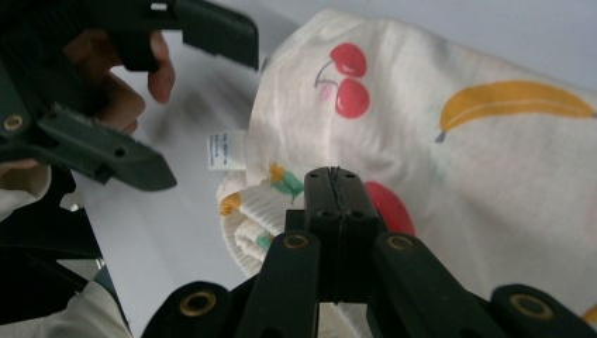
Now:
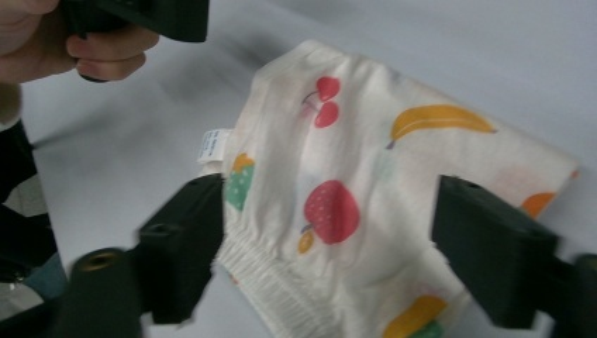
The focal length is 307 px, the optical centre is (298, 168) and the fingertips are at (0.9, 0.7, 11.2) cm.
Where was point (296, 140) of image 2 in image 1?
[320, 136]
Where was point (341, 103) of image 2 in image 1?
[371, 86]
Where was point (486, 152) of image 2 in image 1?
[583, 147]
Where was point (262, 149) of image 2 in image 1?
[283, 155]
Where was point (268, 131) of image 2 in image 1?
[286, 131]
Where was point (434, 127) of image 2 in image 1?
[502, 113]
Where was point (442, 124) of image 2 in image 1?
[514, 109]
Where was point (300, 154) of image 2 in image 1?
[328, 154]
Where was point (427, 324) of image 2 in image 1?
out of view
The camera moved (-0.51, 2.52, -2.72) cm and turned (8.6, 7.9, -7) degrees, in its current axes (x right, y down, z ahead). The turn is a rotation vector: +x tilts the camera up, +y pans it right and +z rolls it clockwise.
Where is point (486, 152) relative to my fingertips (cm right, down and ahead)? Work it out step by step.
Match in image 1: (583, 147)
Lens distortion: small
Without the rotation = (583, 147) rotated by (-8.6, -7.9, 7) degrees = (513, 222)
Shift in y = 222 − 152 = 70 px
Pixels from centre = 222 − 168 = 54 px
Depth = (focal length × move down − pixels from centre × move ahead) ÷ shift = (307 × 2.52 − 54 × (-2.72)) ÷ 70 = (773.64 − (-146.88)) ÷ 70 = 920.52 ÷ 70 = 13.2 cm
Right of the camera = (x − centre x) × depth ÷ focal length = (486 − 298) × 13.2 ÷ 307 = 8.1 cm
Down from the camera = (y − centre y) × depth ÷ focal length = (152 − 168) × 13.2 ÷ 307 = -0.7 cm
From the fingertips = (right, down, depth) − fingertips = (8.1, -0.7, 13.2) − (0.9, 0.7, 11.2) = (7.2, -1.4, 2.0) cm
Between the fingers? no
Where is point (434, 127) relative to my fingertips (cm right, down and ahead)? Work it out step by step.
Match in image 1: (502, 113)
Lens distortion: small
Without the rotation = (502, 113) rotated by (-8.6, -7.9, 7) degrees = (446, 183)
Shift in y = 183 − 127 = 56 px
Pixels from centre = 183 − 168 = 15 px
Depth = (focal length × move down − pixels from centre × move ahead) ÷ shift = (307 × 2.52 − 15 × (-2.72)) ÷ 56 = (773.64 − (-40.8)) ÷ 56 = 814.44 ÷ 56 = 14.5 cm
Right of the camera = (x − centre x) × depth ÷ focal length = (434 − 298) × 14.5 ÷ 307 = 6.4 cm
Down from the camera = (y − centre y) × depth ÷ focal length = (127 − 168) × 14.5 ÷ 307 = -1.9 cm
From the fingertips = (right, down, depth) − fingertips = (6.4, -1.9, 14.5) − (0.9, 0.7, 11.2) = (5.5, -2.6, 3.3) cm
Between the fingers? no
